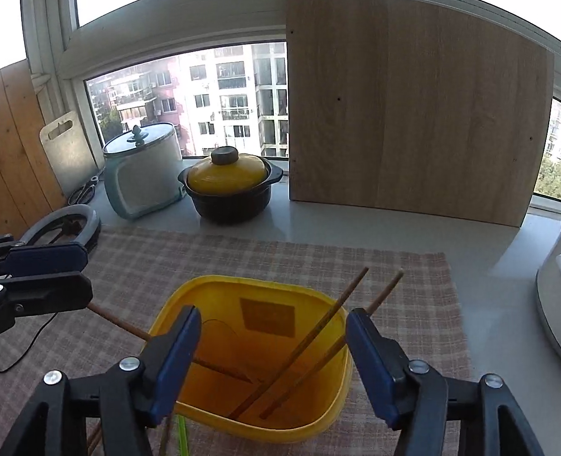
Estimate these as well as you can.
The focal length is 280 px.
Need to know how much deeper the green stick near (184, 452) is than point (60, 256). 82mm
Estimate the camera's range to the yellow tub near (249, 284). 222mm
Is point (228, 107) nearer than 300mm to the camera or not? no
